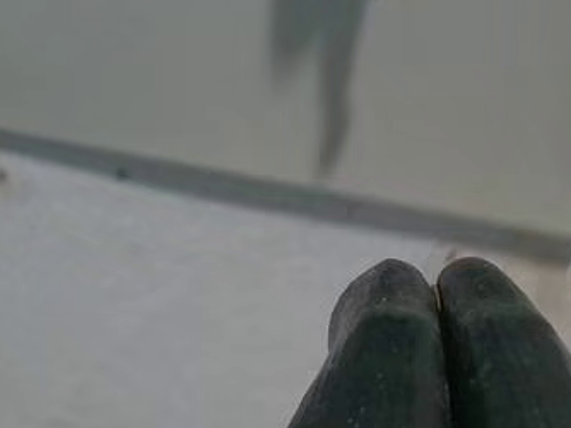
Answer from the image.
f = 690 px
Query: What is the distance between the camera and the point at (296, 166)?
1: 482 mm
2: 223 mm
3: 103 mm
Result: 2
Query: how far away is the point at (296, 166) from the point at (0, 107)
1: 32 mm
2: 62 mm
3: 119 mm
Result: 3
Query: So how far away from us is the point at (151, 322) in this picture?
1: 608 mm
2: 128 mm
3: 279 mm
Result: 3
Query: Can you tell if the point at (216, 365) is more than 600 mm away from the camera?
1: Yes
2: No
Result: 2
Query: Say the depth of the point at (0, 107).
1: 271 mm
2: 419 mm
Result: 1
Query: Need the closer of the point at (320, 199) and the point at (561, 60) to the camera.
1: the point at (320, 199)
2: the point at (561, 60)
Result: 2
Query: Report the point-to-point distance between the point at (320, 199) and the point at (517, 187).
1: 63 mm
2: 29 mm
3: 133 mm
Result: 1
